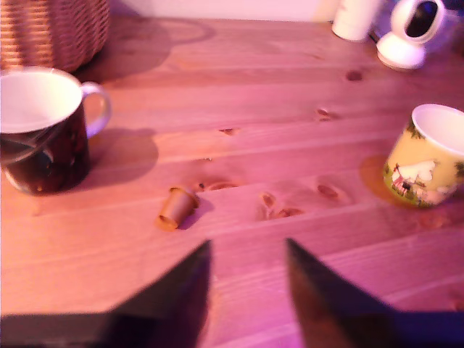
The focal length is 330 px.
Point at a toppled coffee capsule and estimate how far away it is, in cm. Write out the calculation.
Position in the image: (177, 206)
Edge pixels: (169, 231), (187, 190)
Size in pixels = √((187 - 169)² + (231 - 190)²) = 45 px
Physical size ≈ 4.0 cm
Distance from the camera = focal length · physical size / size in pixels = 330 · 4.0 / 45 = 29.3 cm
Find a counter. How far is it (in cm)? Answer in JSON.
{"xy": [289, 138], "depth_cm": 39.2}
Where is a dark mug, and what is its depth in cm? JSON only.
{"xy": [44, 130], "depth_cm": 23.9}
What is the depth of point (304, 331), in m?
0.106
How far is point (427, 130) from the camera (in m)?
0.338
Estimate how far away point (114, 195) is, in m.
0.298
